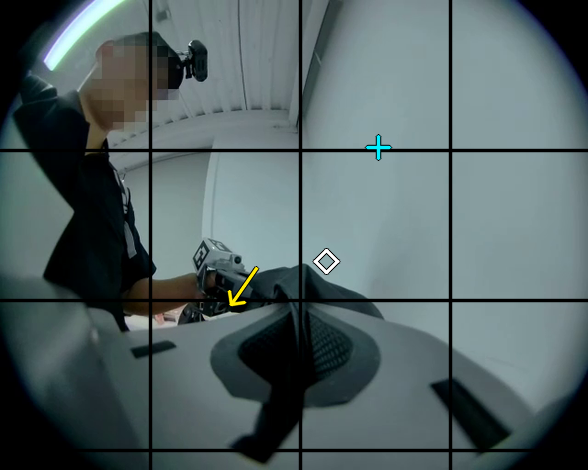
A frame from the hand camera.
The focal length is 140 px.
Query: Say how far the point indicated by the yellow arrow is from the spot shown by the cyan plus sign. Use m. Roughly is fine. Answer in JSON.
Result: {"result_m": 0.67}
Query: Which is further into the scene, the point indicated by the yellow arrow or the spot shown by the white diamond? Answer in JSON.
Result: {"result": "spot shown by the white diamond"}
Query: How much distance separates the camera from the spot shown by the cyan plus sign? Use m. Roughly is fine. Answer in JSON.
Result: {"result_m": 0.43}
